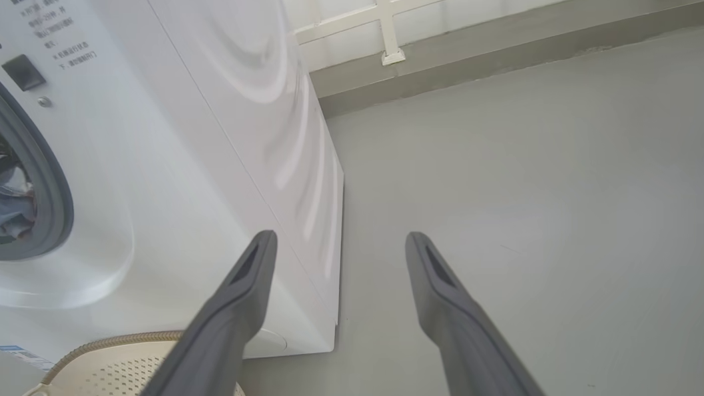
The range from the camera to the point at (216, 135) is 0.278 m.
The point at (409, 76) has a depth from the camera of 1.041 m.
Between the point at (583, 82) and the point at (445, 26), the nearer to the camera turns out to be the point at (583, 82).
